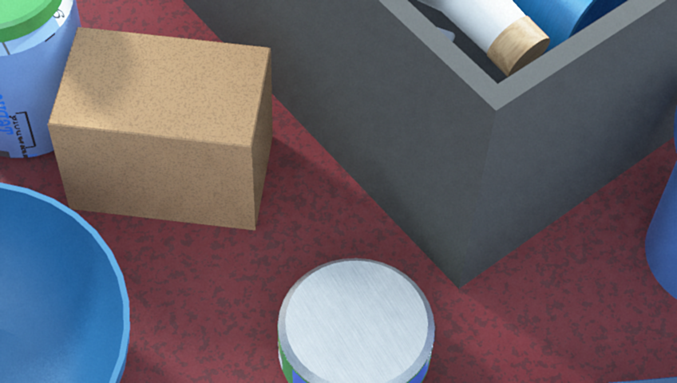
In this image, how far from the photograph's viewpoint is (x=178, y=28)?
86.3cm

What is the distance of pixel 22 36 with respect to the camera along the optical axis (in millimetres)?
714

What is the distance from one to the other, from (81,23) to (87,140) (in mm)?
169

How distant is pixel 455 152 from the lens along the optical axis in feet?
2.206

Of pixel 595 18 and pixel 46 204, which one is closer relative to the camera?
pixel 46 204

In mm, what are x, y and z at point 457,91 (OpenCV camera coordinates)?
(58, -49, 637)

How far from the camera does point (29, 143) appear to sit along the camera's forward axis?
78.3 cm

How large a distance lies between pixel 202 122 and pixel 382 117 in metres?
0.099

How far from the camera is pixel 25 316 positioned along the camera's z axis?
0.732 m

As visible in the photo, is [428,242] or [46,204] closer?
[46,204]

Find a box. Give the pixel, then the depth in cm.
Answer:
[164, 128], 71.1 cm

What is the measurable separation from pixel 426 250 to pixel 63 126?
22.0cm

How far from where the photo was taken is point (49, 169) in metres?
0.797

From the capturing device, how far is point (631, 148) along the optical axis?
2.576 ft

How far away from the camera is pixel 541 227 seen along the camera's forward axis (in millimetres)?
778

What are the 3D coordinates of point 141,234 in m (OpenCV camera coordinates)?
(-0.117, 0.026, 0.772)

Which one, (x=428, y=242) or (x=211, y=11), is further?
(x=211, y=11)

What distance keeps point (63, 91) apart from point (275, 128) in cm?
14.9
